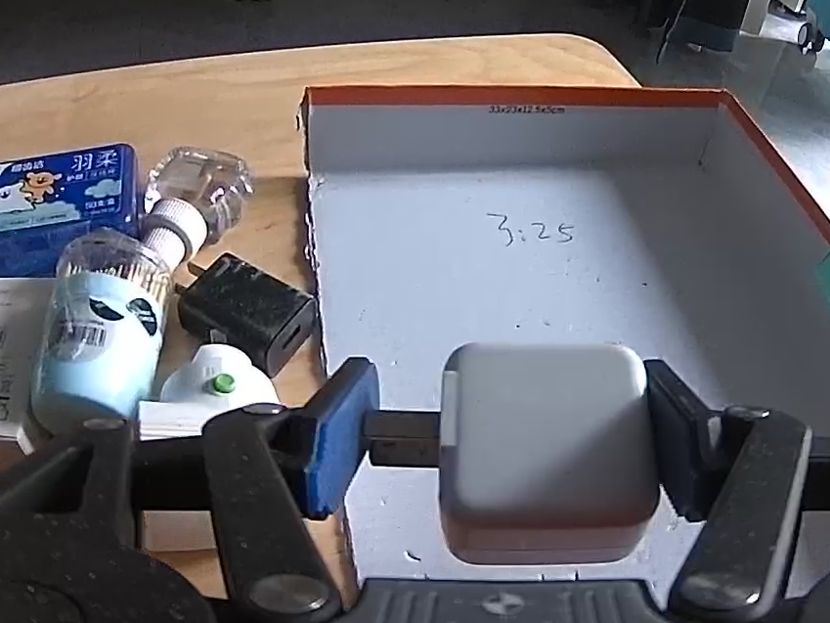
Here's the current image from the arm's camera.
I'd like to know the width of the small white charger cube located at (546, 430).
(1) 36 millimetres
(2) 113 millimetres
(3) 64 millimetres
1
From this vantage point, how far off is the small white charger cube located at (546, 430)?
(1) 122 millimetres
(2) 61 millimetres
1
